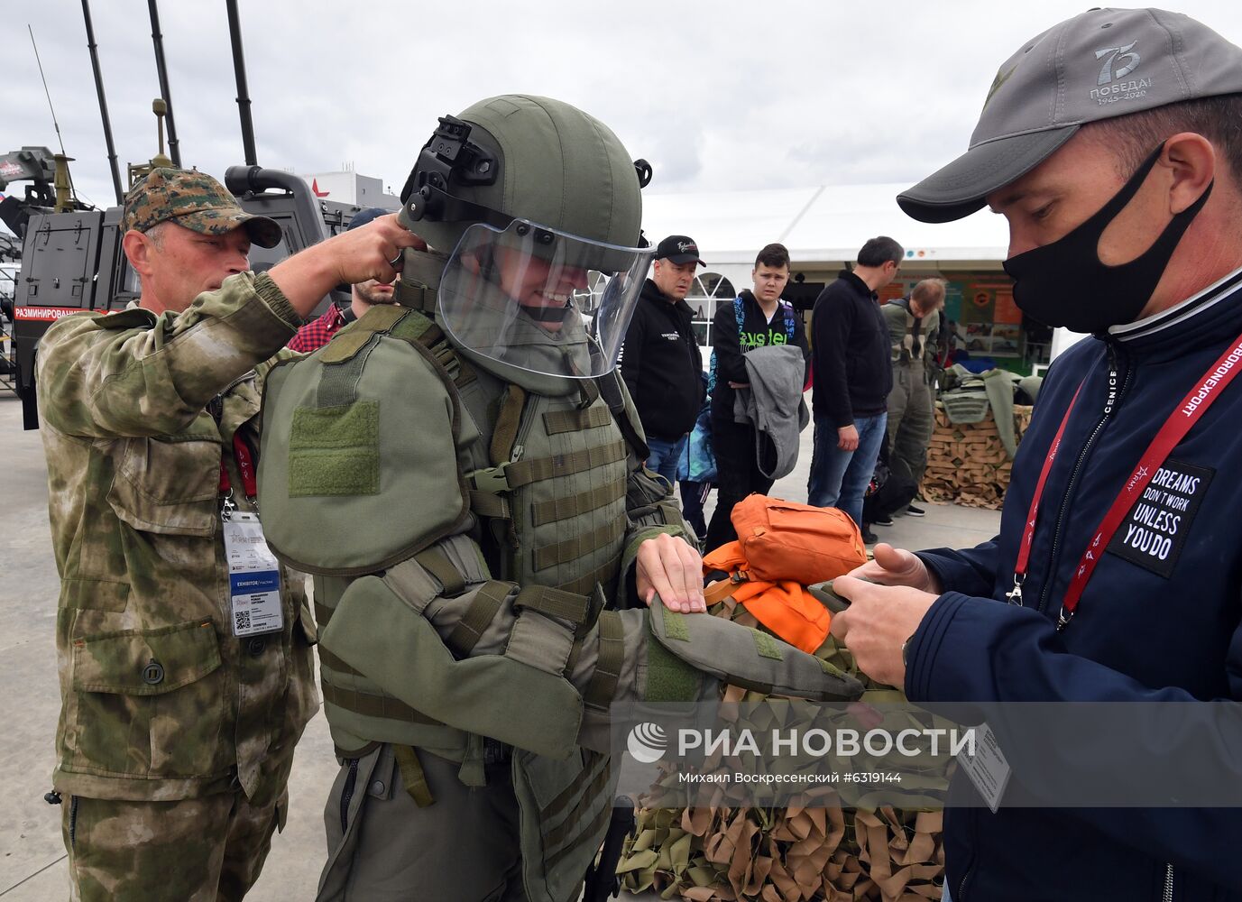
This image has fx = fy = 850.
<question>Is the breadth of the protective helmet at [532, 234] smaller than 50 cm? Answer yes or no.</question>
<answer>yes</answer>
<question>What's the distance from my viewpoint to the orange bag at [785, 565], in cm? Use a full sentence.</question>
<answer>The camera is separated from the orange bag at [785, 565] by 141.6 cm.</answer>
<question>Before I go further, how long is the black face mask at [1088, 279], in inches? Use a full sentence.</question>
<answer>From one end to the other, the black face mask at [1088, 279] is roughly 8.8 in.</answer>
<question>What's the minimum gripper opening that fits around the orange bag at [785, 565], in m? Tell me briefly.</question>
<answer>Edge to edge, the orange bag at [785, 565] spans 0.211 m.</answer>
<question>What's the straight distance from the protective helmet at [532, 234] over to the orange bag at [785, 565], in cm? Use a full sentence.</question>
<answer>The protective helmet at [532, 234] and the orange bag at [785, 565] are 72.7 cm apart.</answer>
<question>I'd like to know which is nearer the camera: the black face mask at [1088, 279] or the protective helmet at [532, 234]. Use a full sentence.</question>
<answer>Between the black face mask at [1088, 279] and the protective helmet at [532, 234], the one more in the foreground is the black face mask.</answer>
